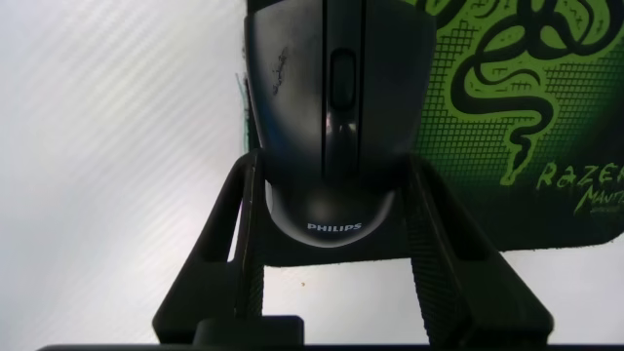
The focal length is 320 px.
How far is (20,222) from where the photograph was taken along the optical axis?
160 millimetres

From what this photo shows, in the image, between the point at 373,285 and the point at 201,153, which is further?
the point at 373,285

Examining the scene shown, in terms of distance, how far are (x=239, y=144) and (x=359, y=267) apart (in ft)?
0.38

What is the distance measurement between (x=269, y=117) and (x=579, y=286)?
304 millimetres

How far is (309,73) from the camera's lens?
9.4cm

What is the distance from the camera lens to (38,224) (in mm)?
162

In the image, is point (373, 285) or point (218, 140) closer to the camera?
point (218, 140)

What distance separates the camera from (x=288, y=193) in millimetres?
114

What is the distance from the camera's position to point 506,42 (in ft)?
0.52

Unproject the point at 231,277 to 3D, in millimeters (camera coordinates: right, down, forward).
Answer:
(-18, 25, 76)

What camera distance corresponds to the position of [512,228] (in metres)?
0.22

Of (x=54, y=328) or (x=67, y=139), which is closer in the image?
(x=67, y=139)

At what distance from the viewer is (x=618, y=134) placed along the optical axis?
196mm

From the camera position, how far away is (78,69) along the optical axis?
13.6 centimetres

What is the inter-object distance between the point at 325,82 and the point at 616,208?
0.847ft

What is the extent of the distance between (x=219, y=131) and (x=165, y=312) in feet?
0.34

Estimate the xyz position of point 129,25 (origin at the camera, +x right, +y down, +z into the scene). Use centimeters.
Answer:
(-7.5, -6.3, 13.2)

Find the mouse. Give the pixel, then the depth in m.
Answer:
(331, 127), 0.100 m
